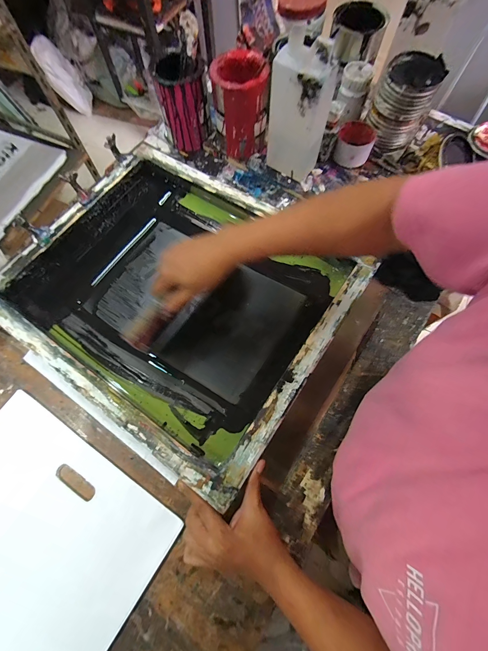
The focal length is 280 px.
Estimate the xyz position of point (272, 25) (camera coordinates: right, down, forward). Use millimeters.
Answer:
(57, -602, 568)

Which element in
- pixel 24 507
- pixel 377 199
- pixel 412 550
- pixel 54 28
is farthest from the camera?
pixel 54 28

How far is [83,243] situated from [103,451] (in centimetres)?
41.9

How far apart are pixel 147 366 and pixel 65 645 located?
37.6 cm

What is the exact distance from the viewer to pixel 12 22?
0.84 m

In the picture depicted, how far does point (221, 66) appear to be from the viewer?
539mm

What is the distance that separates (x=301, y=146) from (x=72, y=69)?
7.345 ft

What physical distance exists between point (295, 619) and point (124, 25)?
6.485 feet

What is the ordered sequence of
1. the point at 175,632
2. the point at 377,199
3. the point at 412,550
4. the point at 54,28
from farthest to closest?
the point at 54,28
the point at 175,632
the point at 377,199
the point at 412,550

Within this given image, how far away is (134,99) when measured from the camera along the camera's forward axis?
1.58 meters

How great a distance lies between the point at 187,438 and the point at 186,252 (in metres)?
0.28

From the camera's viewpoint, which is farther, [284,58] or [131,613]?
[284,58]

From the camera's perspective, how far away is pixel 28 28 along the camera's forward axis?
1.72 metres

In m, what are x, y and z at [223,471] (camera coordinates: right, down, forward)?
(-0.027, 0.197, 0.381)

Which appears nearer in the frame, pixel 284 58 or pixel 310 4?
pixel 284 58

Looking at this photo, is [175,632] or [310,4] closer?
[175,632]

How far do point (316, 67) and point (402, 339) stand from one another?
0.47m

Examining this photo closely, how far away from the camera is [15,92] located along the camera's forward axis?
1.96m

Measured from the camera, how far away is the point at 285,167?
60.5 cm

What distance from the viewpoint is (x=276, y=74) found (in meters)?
0.46

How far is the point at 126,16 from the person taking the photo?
1.24m

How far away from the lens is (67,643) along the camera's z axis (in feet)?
1.23

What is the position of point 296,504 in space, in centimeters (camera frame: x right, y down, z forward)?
(8.0, 27.2, 42.8)
